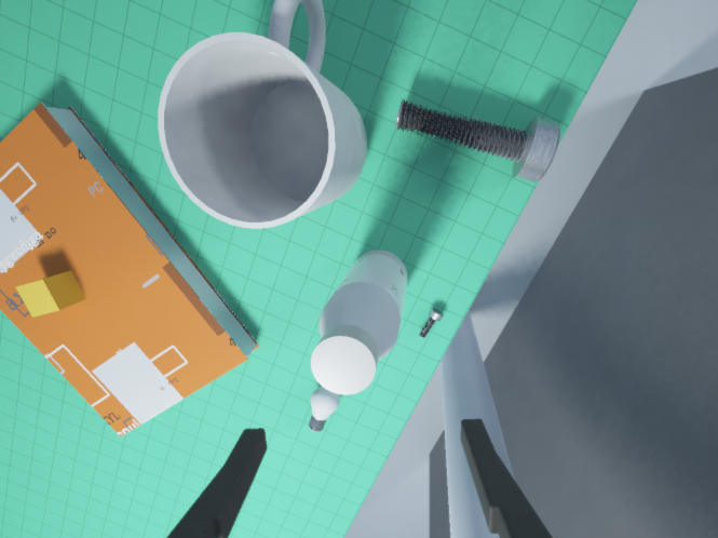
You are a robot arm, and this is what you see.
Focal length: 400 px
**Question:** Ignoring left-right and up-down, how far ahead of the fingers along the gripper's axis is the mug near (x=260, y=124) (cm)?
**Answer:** 18.0 centimetres

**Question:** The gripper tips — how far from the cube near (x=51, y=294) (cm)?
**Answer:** 28.6 centimetres

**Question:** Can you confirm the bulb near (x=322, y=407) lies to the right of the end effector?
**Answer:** nope

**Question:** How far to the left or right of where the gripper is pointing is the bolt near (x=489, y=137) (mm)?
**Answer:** 75 millimetres to the right

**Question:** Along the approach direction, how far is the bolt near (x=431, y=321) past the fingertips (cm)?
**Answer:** 17.2 centimetres

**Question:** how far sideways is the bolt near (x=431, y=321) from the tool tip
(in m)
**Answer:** 0.045 metres to the right

